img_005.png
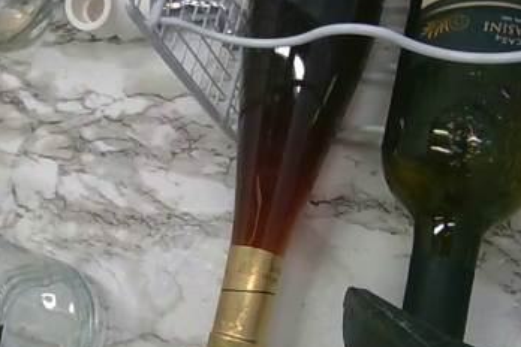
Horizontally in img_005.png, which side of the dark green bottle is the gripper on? left
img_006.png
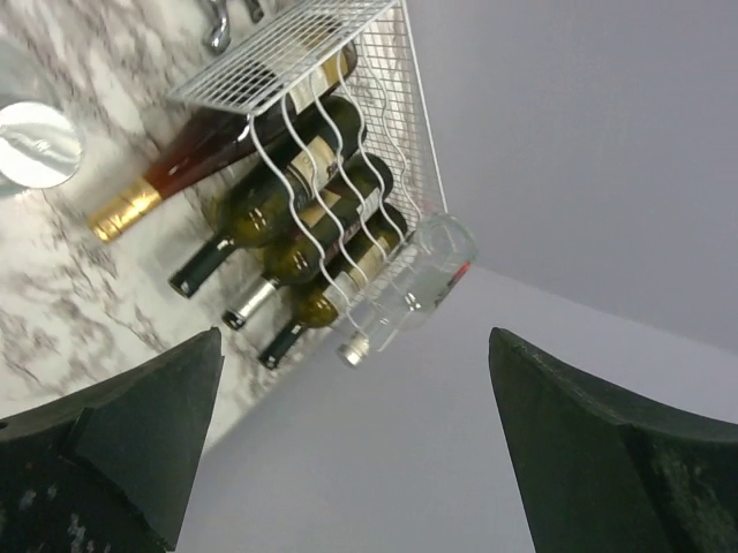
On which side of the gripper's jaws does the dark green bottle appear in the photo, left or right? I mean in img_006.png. left
